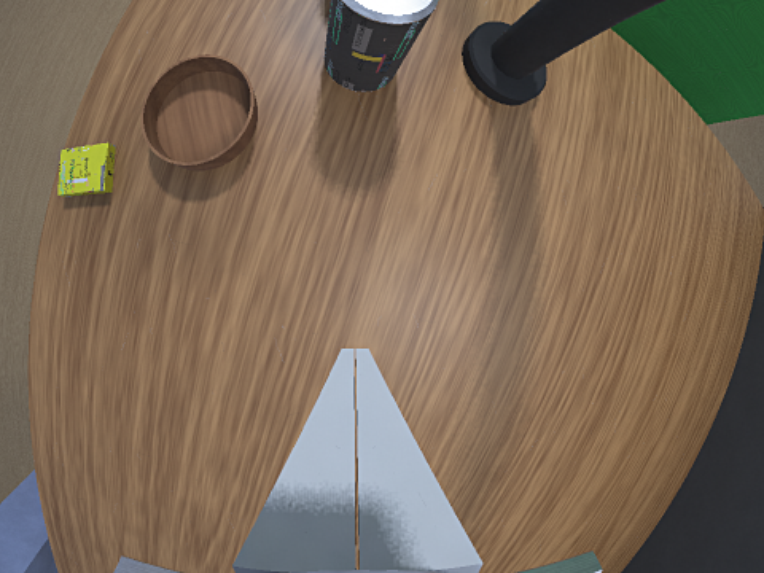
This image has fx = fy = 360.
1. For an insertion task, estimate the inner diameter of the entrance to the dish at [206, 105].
9.1 cm
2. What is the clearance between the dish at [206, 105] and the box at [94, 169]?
4.3 cm
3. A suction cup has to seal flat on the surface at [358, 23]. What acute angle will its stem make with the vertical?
89°
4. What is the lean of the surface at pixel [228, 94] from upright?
90°
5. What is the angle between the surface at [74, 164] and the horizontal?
0°
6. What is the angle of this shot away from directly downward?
14°
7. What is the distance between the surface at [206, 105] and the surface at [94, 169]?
11.5 cm
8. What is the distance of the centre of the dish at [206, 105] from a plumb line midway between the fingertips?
18.9 cm
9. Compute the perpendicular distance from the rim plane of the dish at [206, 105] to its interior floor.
2.8 cm
